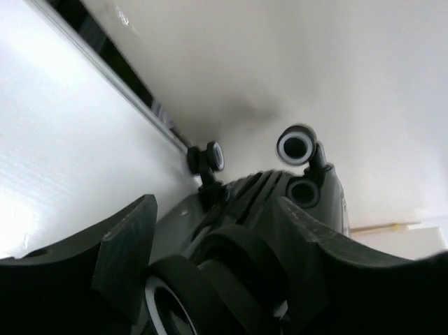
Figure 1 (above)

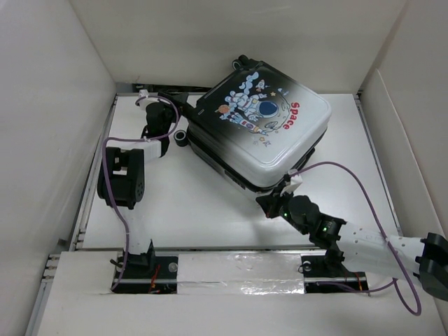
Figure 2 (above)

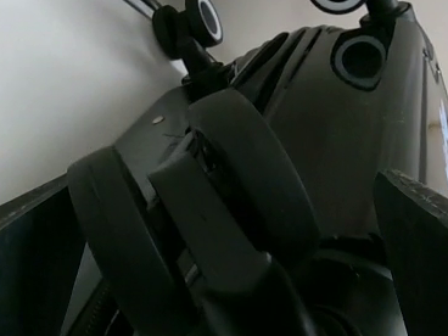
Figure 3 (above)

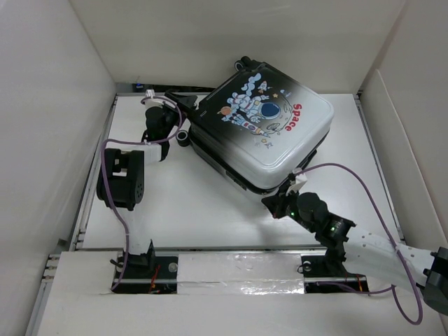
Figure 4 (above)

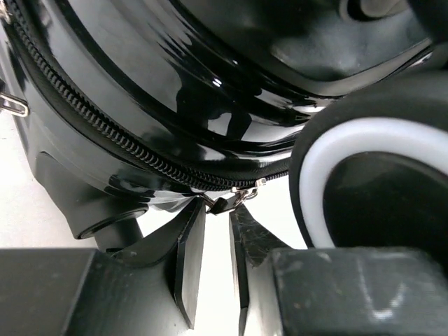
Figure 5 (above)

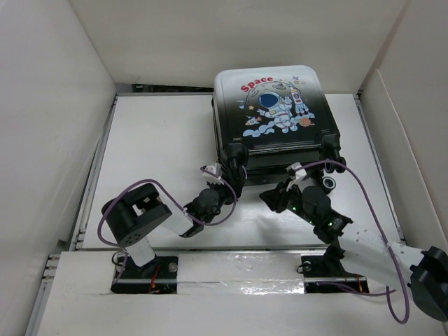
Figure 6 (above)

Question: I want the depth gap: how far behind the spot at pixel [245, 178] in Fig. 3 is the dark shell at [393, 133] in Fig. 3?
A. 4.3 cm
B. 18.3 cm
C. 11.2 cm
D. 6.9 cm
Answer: C. 11.2 cm

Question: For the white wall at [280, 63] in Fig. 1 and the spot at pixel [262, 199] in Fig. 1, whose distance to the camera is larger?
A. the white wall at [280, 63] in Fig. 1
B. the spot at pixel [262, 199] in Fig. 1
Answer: A. the white wall at [280, 63] in Fig. 1

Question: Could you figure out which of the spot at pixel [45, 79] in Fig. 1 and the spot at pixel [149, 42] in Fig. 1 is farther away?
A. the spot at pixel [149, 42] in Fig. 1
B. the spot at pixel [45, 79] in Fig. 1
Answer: A. the spot at pixel [149, 42] in Fig. 1

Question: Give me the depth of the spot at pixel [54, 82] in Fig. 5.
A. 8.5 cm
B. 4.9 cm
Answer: A. 8.5 cm

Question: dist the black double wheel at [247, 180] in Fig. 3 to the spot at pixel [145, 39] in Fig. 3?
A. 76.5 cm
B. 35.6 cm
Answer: B. 35.6 cm

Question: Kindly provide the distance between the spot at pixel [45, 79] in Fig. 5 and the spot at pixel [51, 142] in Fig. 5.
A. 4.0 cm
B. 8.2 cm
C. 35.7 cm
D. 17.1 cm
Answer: A. 4.0 cm

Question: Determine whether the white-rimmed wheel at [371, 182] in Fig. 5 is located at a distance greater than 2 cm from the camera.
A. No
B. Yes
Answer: B. Yes

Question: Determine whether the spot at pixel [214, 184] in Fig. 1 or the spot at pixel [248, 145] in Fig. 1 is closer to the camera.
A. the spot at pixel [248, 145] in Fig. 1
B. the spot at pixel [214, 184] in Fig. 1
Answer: B. the spot at pixel [214, 184] in Fig. 1

